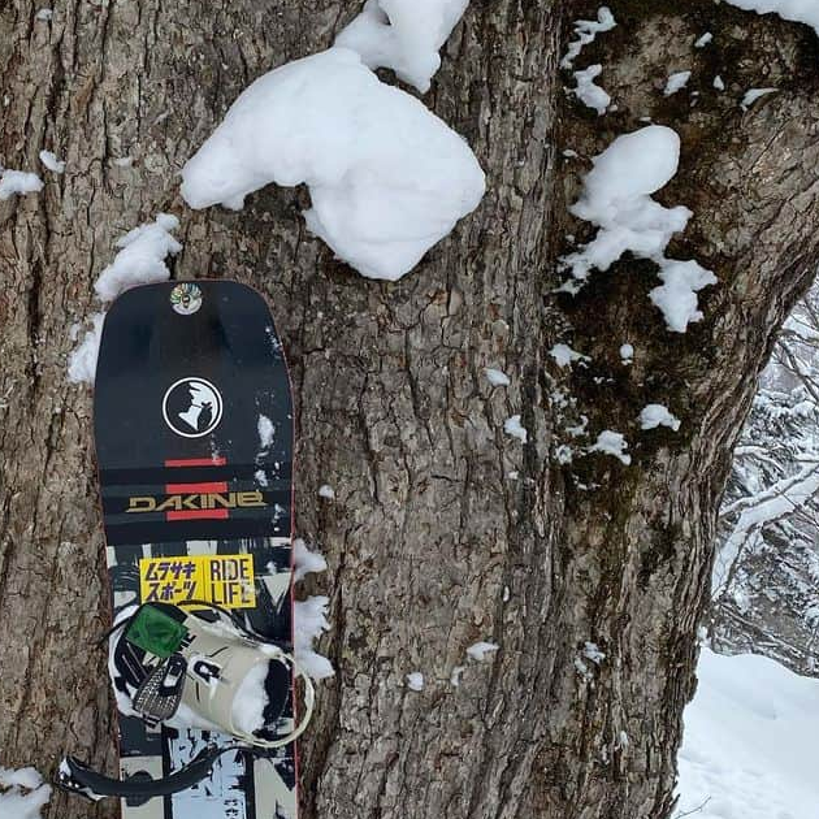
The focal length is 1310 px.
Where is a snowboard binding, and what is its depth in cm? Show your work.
Location: (195, 690)
Endpoints: (57, 770), (291, 654)
Size in pixels = √((291 − 57)² + (770 − 654)²) = 261 px
True size ≈ 37.1 cm
Depth = focal length × true size ÷ size in pixels = 1310 × 37.1 ÷ 261 = 186.2 cm
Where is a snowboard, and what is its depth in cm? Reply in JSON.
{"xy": [203, 555], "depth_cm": 196.7}
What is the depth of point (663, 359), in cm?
194.7
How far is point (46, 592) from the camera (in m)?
1.87
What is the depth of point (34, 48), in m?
1.83
